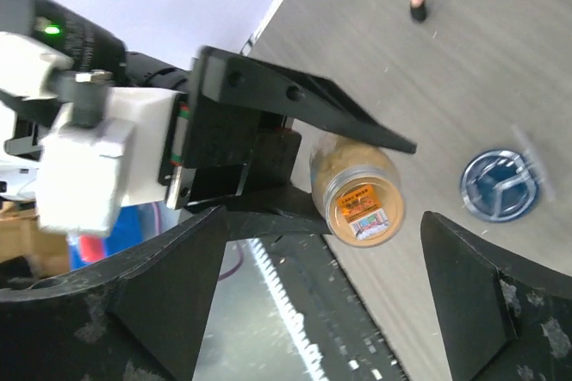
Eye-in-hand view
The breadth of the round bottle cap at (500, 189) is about 7.1 cm.
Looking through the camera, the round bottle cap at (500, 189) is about 37.5 cm away.
